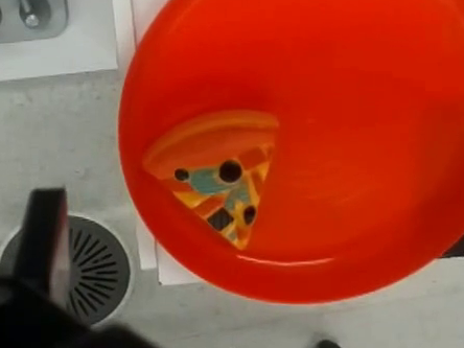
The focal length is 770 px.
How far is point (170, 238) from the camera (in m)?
0.371
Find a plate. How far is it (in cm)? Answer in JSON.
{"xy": [333, 31], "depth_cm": 35.1}
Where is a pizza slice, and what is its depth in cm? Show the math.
Position in the image: (208, 160)
Edge pixels: (146, 152), (263, 184)
Apparent size = √((263 − 146)² + (184 − 152)²) = 121 px
Actual size ≈ 5.8 cm
Depth = focal length × actual size / apparent size = 770 × 5.8 / 121 = 36.9 cm
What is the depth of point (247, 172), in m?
0.362
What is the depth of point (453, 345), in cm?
142.9
